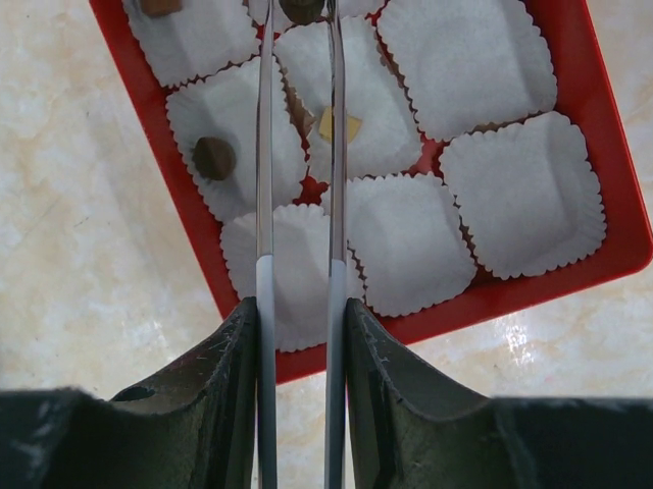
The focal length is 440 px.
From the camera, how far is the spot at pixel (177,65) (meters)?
~0.253 meters.
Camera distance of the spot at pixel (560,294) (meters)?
~0.200 meters.
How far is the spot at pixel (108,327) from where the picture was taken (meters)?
~0.296 meters.
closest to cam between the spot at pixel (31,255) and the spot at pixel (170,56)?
The spot at pixel (170,56).
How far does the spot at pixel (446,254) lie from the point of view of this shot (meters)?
~0.257 meters.
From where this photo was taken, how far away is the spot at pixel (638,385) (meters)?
~0.266 meters.
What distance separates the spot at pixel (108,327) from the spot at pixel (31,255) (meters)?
~0.072 meters.
